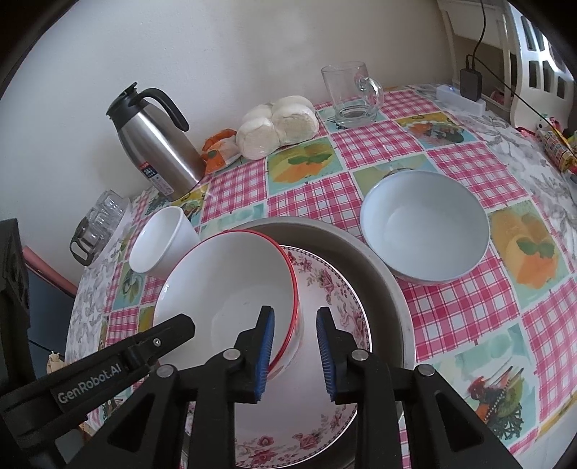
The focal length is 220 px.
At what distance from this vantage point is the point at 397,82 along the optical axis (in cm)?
40.6

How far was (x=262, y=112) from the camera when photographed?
347 mm

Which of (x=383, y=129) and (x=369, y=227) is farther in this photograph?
(x=383, y=129)

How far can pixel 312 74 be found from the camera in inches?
16.07

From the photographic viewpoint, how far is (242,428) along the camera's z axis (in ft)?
0.425

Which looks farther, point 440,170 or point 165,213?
point 165,213

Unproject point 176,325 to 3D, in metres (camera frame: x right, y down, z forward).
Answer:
(-0.075, 0.046, 0.126)

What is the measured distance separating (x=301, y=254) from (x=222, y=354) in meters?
0.110

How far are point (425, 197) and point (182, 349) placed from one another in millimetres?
250

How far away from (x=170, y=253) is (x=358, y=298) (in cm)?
22.6

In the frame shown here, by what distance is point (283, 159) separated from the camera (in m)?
0.347

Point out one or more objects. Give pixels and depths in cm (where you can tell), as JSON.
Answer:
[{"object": "floral bowl", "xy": [325, 289], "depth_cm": 16.6}, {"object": "steel basin", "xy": [382, 274], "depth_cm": 13.8}, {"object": "pale round bowl", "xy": [426, 226], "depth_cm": 17.6}, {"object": "red-rimmed white bowl", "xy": [231, 285], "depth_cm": 18.2}, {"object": "glass mug", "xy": [352, 96]}, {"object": "square white bowl", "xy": [159, 249]}]

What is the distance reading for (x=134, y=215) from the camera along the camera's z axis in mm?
508

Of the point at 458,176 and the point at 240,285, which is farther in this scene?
the point at 458,176

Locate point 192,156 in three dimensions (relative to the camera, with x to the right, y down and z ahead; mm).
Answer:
(-215, -210, 410)

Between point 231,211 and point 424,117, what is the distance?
15.22 inches

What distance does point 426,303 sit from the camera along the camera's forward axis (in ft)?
0.552

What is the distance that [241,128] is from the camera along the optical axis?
0.333 m
